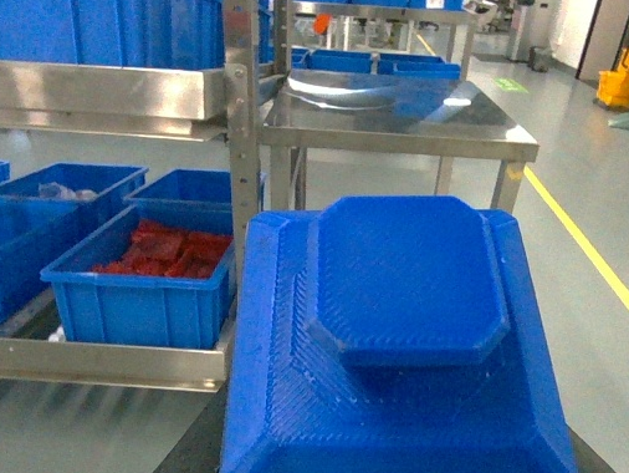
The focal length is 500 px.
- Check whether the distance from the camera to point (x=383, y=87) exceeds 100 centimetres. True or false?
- true
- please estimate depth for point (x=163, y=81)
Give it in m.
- 0.764 metres
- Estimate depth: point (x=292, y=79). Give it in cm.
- 142.1 centimetres
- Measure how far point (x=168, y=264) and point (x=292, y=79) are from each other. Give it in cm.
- 61.1 centimetres
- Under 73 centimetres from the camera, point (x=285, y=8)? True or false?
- false
